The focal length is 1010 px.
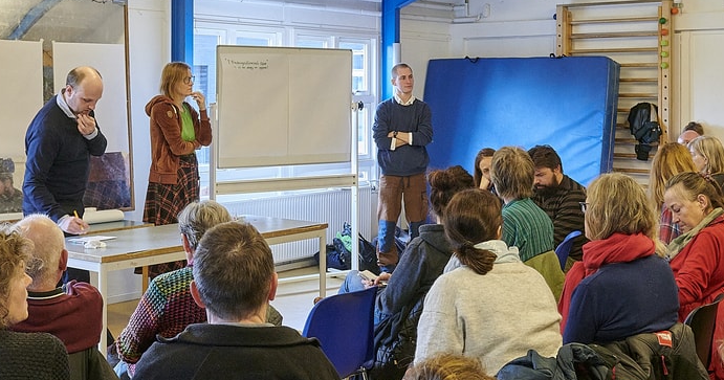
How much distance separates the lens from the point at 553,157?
5125 millimetres

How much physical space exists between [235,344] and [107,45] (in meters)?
5.27

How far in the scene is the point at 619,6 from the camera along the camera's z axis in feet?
29.3

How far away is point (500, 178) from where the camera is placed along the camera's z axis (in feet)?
14.1

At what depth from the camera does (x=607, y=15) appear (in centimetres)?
900

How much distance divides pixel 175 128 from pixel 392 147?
2579 mm

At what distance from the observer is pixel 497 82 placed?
30.8ft

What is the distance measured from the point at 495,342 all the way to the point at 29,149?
3091 mm

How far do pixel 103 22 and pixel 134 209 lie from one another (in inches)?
51.2

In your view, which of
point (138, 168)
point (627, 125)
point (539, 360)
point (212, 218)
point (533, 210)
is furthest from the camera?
point (627, 125)

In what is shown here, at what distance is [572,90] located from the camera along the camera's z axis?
8.94 m

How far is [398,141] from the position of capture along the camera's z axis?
8074 millimetres

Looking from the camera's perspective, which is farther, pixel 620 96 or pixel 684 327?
pixel 620 96

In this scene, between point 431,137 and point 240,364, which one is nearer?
point 240,364

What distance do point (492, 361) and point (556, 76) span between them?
650cm

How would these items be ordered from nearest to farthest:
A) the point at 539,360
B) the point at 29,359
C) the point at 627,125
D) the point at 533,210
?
1. the point at 29,359
2. the point at 539,360
3. the point at 533,210
4. the point at 627,125

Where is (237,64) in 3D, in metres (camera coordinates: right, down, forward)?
(-0.88, -0.89, 7.16)

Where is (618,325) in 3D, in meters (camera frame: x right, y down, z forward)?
(0.76, 0.40, 2.95)

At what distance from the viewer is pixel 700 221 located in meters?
3.77

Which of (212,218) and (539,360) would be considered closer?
(539,360)

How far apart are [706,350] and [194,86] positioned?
5.27 meters

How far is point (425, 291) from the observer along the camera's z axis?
379 centimetres

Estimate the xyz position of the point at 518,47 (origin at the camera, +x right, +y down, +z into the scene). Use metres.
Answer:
(1.49, -1.36, 9.63)
